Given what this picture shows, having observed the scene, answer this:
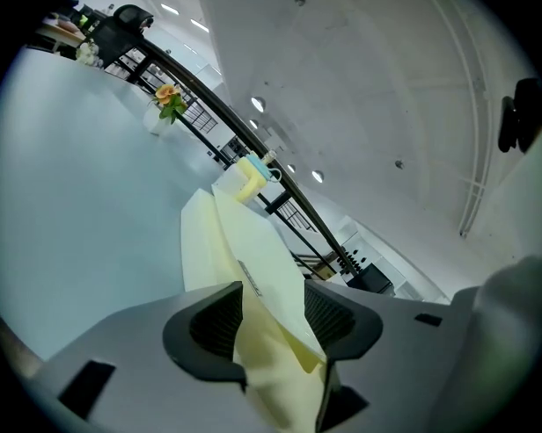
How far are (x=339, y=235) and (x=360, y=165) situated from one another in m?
2.493

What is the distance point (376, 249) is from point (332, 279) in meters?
4.444

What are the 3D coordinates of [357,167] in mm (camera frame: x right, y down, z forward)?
(2569, -1472, 3385)

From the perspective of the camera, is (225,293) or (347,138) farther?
(347,138)

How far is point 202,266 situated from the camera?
130 mm

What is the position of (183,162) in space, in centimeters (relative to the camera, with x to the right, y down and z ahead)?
(-25.5, -15.8, 33.1)

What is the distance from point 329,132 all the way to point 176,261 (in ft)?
14.931

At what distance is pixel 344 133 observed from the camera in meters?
3.004

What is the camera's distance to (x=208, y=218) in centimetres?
16.2

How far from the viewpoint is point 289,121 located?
4.337 metres

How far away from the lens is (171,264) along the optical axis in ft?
0.426

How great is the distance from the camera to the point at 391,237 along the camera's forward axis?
265.4cm

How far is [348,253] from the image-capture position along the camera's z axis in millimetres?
4526

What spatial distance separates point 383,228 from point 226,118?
4101 millimetres

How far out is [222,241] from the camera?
0.501 ft

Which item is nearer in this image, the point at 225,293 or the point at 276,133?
the point at 225,293

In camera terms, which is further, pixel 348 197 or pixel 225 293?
pixel 348 197

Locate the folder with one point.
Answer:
(249,254)
